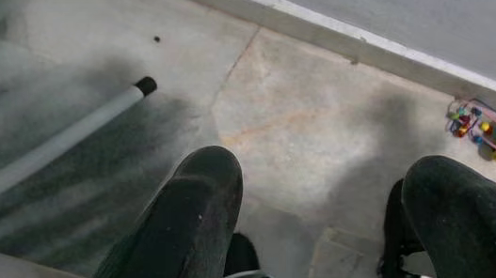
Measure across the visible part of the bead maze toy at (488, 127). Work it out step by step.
Physical span ≈ 7.5 cm
Edge pixels: (479, 150), (495, 110)
Apparent span = √((495 − 479)² + (150 − 110)²) = 43 px
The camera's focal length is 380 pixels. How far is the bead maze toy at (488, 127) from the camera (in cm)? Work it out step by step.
Depth = focal length × physical span / apparent span = 380 × 7.5 / 43 = 66.3 cm
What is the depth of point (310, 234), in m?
0.642
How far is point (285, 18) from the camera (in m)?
0.613
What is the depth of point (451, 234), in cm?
7.9
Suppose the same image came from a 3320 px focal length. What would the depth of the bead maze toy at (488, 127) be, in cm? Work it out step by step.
Depth = focal length × physical span / apparent span = 3320 × 7.5 / 43 = 579.1 cm
